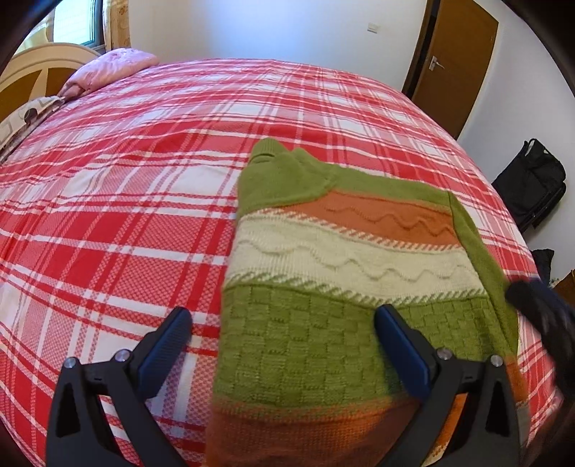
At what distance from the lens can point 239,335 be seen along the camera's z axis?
7.8 centimetres

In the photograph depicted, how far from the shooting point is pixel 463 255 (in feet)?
0.392

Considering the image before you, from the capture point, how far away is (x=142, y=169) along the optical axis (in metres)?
0.181

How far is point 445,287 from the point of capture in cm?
10.6

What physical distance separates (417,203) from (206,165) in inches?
7.29

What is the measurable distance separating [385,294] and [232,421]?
3.64 inches

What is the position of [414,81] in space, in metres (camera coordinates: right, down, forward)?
(1.200, -1.477, 1.292)

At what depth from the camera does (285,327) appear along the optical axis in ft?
0.269

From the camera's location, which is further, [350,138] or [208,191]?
[350,138]

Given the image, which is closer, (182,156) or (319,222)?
(319,222)

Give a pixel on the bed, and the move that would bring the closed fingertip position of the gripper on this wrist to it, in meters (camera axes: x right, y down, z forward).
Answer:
(125,187), offset (-0.147, -0.090, 0.036)

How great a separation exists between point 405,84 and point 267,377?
2.343 meters

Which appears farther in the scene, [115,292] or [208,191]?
[208,191]

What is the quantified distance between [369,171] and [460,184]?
18.2 cm

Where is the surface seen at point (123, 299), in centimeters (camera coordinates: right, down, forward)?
(-9.9, 3.4, 10.9)

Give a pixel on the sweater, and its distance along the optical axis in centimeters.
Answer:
(341,280), 10.0 centimeters

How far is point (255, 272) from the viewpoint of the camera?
3.65 inches

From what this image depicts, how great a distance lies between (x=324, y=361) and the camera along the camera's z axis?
7.6 cm

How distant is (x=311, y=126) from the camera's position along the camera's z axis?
262mm
